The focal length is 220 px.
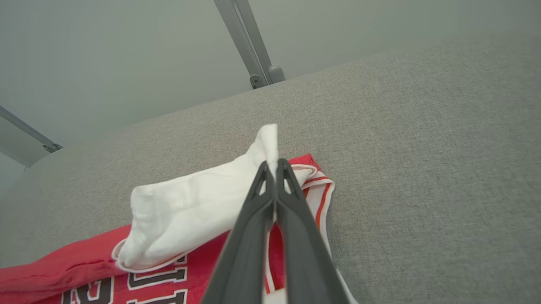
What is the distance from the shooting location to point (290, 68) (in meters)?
0.66

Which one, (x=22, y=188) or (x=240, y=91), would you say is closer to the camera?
(x=22, y=188)

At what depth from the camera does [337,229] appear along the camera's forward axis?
17.8 cm

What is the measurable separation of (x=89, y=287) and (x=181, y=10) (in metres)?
0.59

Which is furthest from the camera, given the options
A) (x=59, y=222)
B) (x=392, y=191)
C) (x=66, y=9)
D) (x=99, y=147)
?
(x=66, y=9)

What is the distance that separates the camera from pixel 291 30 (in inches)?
22.45

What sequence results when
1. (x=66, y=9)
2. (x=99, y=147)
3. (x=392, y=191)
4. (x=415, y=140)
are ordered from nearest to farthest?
(x=392, y=191) → (x=415, y=140) → (x=99, y=147) → (x=66, y=9)

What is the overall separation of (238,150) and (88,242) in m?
0.18

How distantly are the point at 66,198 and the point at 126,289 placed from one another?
0.766ft

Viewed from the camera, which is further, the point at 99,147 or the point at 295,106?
the point at 99,147

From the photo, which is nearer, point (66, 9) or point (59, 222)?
point (59, 222)

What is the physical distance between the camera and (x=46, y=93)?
72.7cm

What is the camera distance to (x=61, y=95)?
73.6 centimetres

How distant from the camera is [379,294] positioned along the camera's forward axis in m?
0.15

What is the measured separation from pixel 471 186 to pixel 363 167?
8.0 centimetres

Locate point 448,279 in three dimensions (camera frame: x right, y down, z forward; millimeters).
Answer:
(114, 82, 140)

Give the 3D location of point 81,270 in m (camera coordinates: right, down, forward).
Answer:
(-0.172, 0.108, 0.191)

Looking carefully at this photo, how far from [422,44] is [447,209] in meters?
0.25

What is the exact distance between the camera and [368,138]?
0.22 m

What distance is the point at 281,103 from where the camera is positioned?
30.8 cm

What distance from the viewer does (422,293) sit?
0.458 ft

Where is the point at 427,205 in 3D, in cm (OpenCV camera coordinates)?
(12.1, 4.1, 17.0)

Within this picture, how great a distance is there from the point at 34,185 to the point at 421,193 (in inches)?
24.35
